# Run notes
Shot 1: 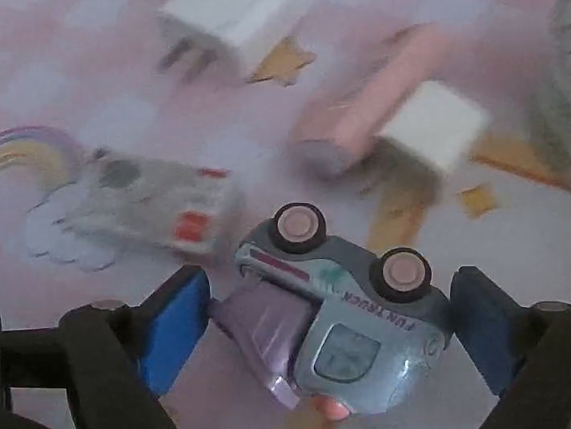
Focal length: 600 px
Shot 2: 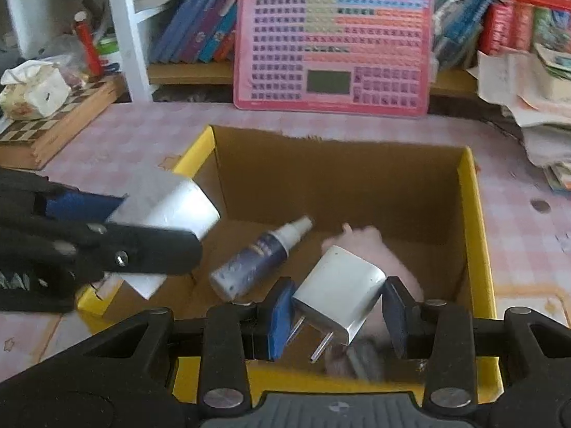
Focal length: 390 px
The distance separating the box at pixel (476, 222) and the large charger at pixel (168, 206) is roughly 7.6 inches.
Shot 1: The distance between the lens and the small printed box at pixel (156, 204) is 7.5 inches.
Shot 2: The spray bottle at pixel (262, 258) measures 1.3 inches across.
